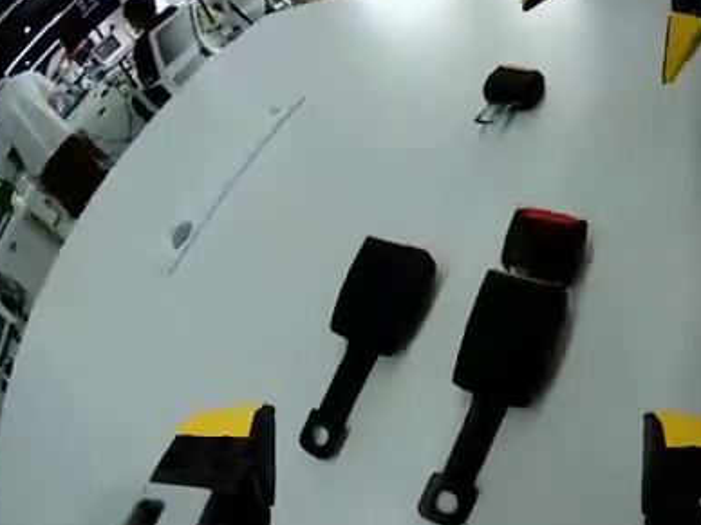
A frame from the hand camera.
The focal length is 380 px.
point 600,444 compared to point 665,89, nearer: point 600,444
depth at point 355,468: 0.219 m
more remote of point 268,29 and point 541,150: point 268,29
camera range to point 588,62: 0.311 m
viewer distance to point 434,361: 0.232 m
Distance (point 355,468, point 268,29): 0.944 m
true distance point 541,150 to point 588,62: 0.157 m
